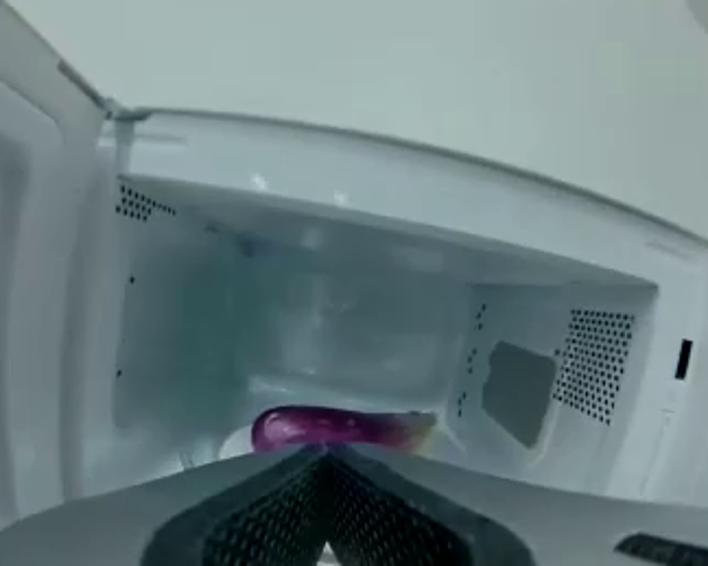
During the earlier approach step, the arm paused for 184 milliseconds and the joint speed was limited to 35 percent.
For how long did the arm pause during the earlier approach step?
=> The arm paused for 184 milliseconds.
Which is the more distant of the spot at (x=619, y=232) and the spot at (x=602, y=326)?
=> the spot at (x=602, y=326)
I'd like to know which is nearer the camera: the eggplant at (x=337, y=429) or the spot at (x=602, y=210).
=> the spot at (x=602, y=210)
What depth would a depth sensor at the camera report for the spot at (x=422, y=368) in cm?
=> about 39.3 cm
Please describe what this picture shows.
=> The picture shows a gripper in front of an open white microwave that has a purple, eggplant-like object inside.
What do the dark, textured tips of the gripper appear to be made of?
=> Rubber or a similar soft material
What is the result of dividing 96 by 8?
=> The result of dividing 96 by 8 is 12.
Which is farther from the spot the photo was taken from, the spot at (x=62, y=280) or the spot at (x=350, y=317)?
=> the spot at (x=350, y=317)
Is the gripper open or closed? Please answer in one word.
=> Closed
